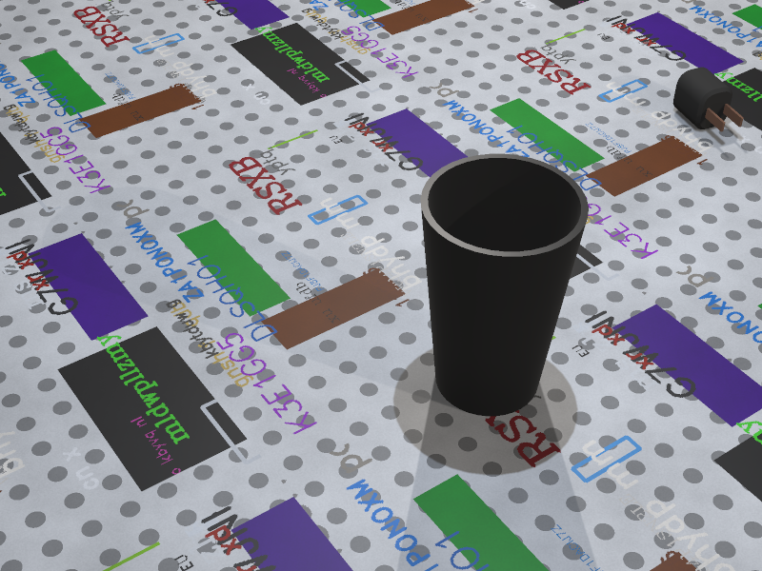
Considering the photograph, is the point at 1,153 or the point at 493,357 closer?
the point at 493,357

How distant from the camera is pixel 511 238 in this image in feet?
1.755

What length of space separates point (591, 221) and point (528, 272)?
187mm

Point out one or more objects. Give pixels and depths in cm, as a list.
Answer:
- cup (495, 289): 47.8 cm

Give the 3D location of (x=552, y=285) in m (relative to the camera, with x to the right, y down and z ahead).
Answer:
(0.070, 0.000, 0.485)

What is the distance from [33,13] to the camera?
810 mm

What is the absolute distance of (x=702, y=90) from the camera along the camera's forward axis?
2.289 ft

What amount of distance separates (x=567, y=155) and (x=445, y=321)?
221 mm

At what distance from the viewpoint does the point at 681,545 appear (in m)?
0.488

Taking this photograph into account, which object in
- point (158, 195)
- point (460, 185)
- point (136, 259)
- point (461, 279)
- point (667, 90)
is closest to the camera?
point (461, 279)

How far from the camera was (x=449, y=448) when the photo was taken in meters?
0.525

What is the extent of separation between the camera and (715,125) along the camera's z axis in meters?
0.696

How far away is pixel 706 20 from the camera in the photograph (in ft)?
2.666

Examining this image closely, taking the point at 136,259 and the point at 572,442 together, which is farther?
the point at 136,259

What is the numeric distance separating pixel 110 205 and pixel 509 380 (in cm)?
25.8

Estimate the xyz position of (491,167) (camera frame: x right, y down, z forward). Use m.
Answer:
(0.048, -0.051, 0.515)

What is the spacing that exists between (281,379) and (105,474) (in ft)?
0.303

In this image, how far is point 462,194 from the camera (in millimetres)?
518
